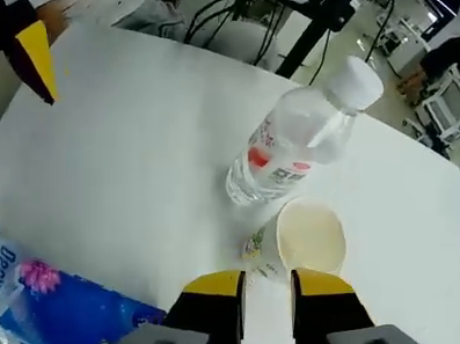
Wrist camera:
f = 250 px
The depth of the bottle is 0.155 metres.
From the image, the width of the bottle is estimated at 0.054 metres.
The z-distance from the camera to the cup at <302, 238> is 0.176 metres.
